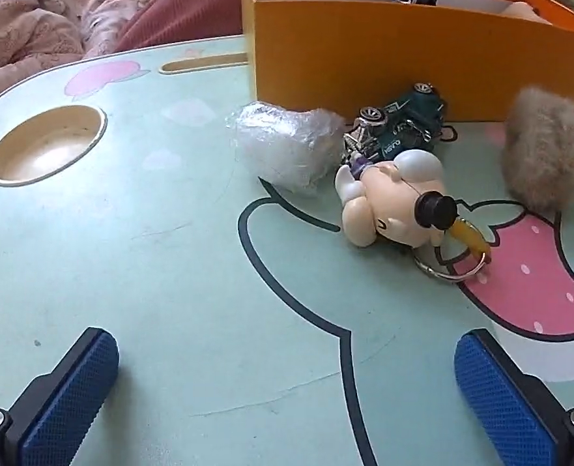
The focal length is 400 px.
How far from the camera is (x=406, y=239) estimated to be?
0.417 feet

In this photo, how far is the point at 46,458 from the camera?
0.065 m

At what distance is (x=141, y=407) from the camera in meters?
0.104

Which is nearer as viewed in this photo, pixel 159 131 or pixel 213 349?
pixel 213 349

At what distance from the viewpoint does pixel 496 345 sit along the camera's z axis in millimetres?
97

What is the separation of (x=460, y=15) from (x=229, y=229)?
142 mm

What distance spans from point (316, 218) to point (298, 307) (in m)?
0.041

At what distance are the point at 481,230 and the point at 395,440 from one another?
0.093 m

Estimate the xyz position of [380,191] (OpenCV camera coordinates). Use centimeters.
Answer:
(3.0, -1.3, 12.8)

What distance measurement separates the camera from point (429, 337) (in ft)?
0.394

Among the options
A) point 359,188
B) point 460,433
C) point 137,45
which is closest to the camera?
point 460,433

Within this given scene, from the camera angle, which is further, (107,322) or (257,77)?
(257,77)

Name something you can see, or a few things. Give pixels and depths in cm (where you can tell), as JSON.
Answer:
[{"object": "cartoon head keychain", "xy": [391, 199], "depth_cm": 12.5}, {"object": "green toy car", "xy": [401, 121], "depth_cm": 16.2}, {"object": "orange box", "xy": [417, 69], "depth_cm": 17.7}, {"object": "clear plastic wad", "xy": [290, 137]}, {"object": "mint green lap table", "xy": [131, 291], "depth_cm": 13.2}, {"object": "brown fluffy ball", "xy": [548, 154], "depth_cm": 14.0}]

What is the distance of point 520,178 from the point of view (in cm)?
15.2

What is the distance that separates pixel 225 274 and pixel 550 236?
136 millimetres

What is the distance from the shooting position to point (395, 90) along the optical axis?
0.608ft

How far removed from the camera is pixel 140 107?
21.6 cm

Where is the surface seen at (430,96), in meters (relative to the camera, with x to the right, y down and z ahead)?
(0.066, -0.062, 0.169)
